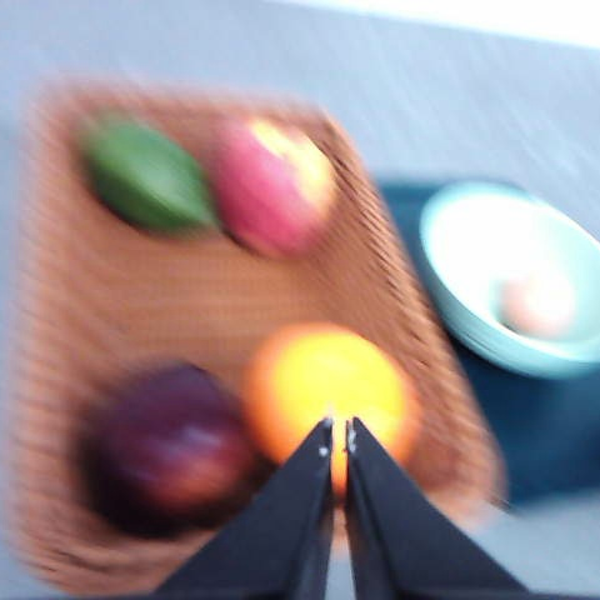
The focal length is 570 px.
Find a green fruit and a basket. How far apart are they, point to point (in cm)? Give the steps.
Green fruit: pixel (144, 175), depth ≈ 32.7 cm
Basket: pixel (119, 299), depth ≈ 32.5 cm
Difference across the image ≈ 7.2 cm
Depth difference = 32.7 - 32.5 = 0.2 cm
Straight-line distance = √(difference across the image² + depth difference²) = √(7.2² + 0.2²) = 7.2 cm
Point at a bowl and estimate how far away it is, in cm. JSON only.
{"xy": [488, 231], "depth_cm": 42.4}
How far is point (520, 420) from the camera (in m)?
0.361
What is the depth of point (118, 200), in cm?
34.0
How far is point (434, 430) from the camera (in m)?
0.277
